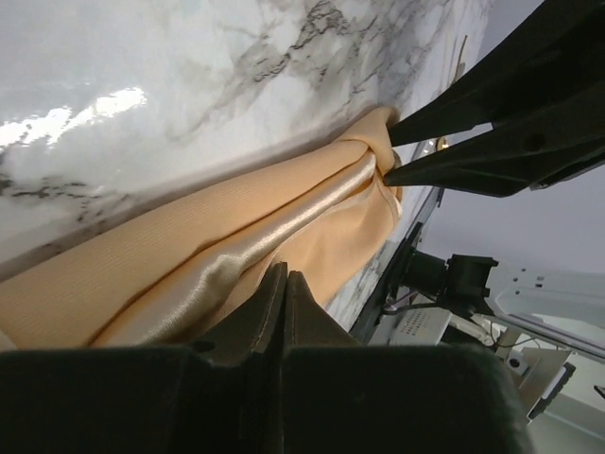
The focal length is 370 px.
Compute the depth of the spot at (125, 136) in camera coordinates. In inches, please. Digits only.
3.1

What depth would a depth sensor at the camera report for the spot at (580, 203)? In inches, please. Digits only.
28.0

Please tell me whether the spot at (311, 296) or the spot at (79, 106) is farther from the camera.
spot at (311, 296)

From the camera's viewpoint, is the spot at (175, 242) closer in than the spot at (465, 351)? Yes or no?
no

